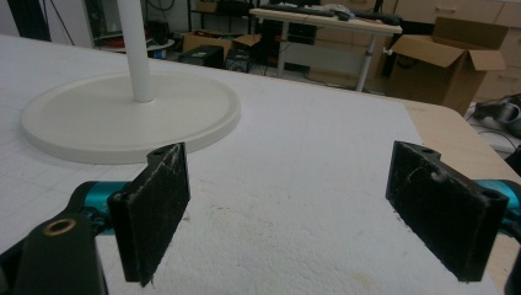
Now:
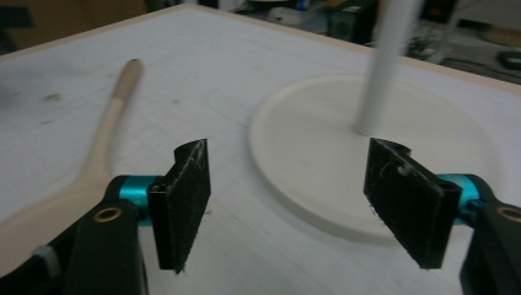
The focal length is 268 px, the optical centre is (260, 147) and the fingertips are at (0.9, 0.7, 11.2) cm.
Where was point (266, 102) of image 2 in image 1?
[51, 91]
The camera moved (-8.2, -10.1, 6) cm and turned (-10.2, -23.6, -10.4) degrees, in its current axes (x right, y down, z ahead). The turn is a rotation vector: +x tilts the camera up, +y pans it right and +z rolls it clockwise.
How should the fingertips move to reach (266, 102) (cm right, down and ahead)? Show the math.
Match in image 1: (51, 91)
Lens distortion: small
With the camera's turn undone = (51, 91) rotated by (10.2, 23.6, 10.4) degrees = (199, 31)
Parallax in y = 31 - 102 = -71 px
Pixels from centre = 31 - 147 = -116 px
Depth = (focal length * move down - pixels from centre * move ahead) / parallax = (268 * (-10.1) - (-116) * 6) / (-71) = (-2706.8 - (-696)) / (-71) = -2010.8 / (-71) = 28.3 cm
Right of the camera = (x - centre x) * depth / focal length = (266 - 260) * 28.3 / 268 = 0.6 cm
Down from the camera = (y - centre y) * depth / focal length = (102 - 147) * 28.3 / 268 = -4.8 cm
From the fingertips = (right, down, depth) - fingertips = (0.6, -4.8, 28.3) - (0.9, 0.7, 11.2) = (-0.3, -5.5, 17.1) cm
If I closed now, would that point be between the fingertips? no
